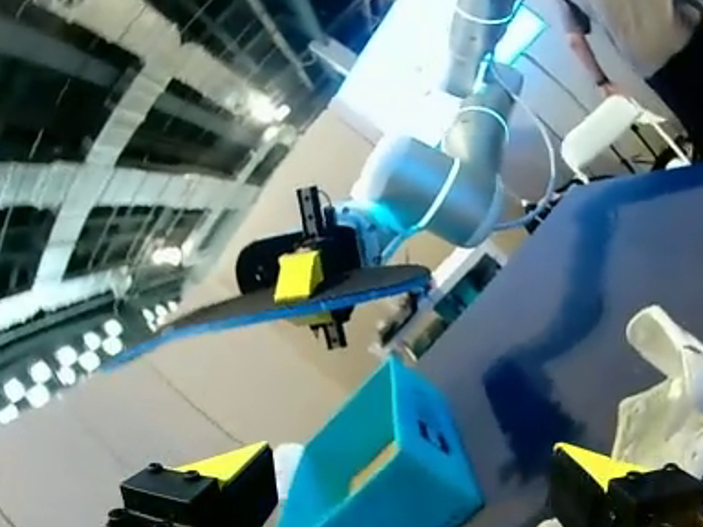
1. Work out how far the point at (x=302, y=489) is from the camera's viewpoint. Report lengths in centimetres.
64.5 cm
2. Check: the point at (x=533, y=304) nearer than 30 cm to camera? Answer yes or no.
no
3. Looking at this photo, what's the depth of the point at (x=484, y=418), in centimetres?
54.7 cm
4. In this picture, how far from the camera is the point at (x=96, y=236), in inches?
181.0 in
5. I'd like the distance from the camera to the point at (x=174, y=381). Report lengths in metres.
2.296 m
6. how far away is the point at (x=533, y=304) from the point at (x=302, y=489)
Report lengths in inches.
22.7 in
